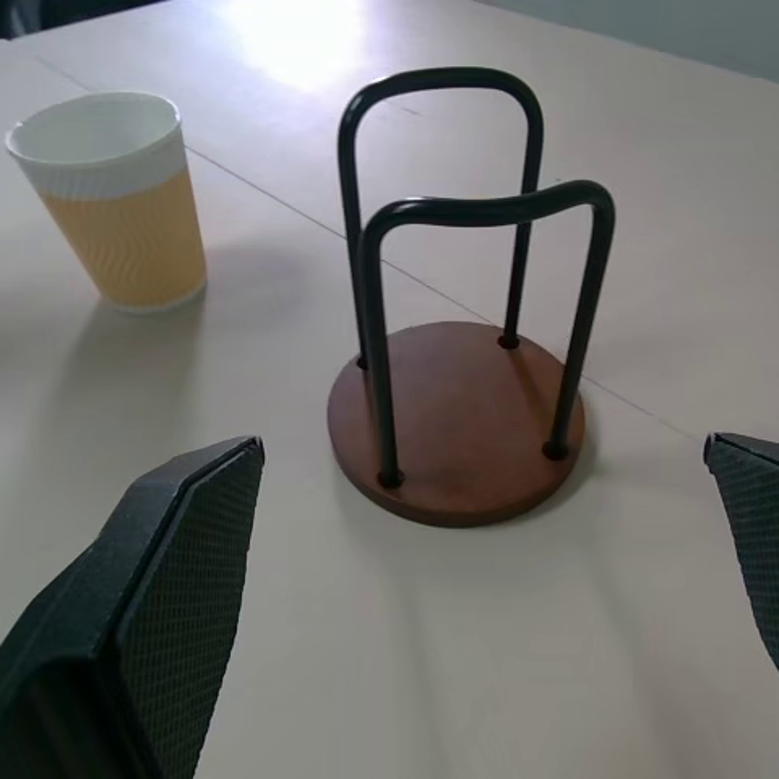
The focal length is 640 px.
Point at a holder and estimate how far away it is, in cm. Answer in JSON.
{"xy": [477, 388], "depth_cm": 27.5}
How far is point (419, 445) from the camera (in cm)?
25.3
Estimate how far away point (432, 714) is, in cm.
18.9
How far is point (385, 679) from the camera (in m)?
0.197
